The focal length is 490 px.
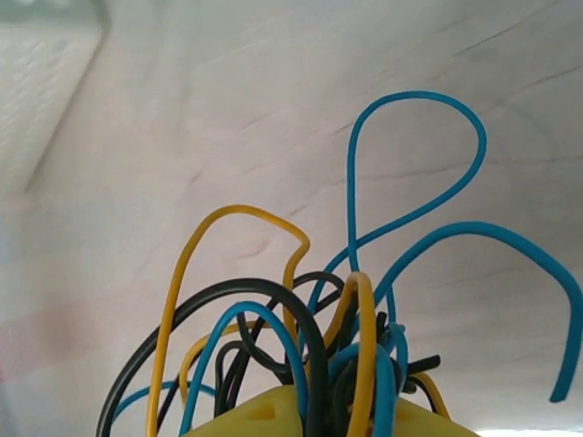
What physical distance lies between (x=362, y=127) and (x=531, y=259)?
0.217ft

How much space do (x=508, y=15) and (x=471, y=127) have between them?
0.094ft

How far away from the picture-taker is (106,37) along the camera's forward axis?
0.900 feet

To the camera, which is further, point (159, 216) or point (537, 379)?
point (159, 216)

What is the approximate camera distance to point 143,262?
29.2 cm

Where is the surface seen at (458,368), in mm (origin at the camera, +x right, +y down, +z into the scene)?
(52, 46, 145)

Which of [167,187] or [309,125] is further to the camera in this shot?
[167,187]

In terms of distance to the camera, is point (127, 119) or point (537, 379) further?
point (127, 119)

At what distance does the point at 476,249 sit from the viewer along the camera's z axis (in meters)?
0.134

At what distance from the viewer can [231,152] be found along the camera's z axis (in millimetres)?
211

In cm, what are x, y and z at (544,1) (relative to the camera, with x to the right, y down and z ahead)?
(5.9, -5.1, 11.1)

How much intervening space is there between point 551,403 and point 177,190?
0.620ft

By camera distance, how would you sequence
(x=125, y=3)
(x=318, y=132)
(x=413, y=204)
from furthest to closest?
(x=125, y=3)
(x=318, y=132)
(x=413, y=204)

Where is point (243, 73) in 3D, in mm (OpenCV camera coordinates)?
(-19, -57, 195)

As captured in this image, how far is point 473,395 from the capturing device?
143 mm

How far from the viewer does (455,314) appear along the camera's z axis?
0.143 meters

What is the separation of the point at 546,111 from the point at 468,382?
82 millimetres

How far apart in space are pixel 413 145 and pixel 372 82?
0.024 meters

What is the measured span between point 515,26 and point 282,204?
104mm

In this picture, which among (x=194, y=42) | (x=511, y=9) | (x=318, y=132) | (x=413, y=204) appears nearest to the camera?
(x=511, y=9)

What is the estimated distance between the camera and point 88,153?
323mm

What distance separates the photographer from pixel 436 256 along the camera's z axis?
145mm

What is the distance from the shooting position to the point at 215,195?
225 mm
